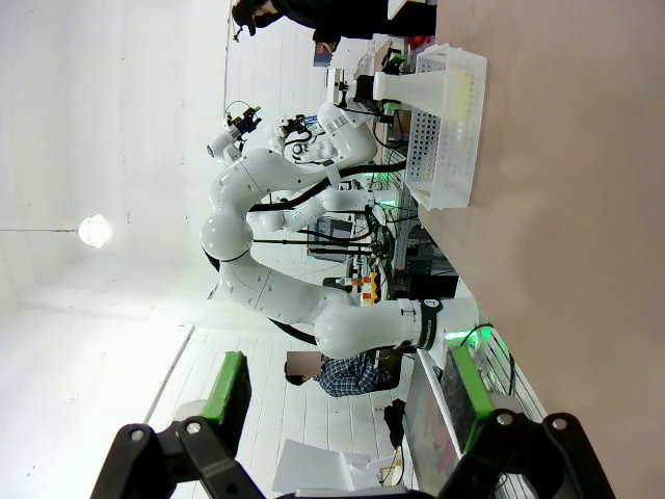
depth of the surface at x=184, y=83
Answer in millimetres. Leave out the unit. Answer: 3918
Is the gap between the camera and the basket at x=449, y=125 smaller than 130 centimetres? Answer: yes
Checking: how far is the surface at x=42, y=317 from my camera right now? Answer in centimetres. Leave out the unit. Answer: 325.3
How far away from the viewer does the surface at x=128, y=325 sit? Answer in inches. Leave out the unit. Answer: 135.9
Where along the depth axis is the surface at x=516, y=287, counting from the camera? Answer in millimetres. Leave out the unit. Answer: 459
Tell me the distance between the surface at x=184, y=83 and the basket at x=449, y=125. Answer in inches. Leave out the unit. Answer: 169.3
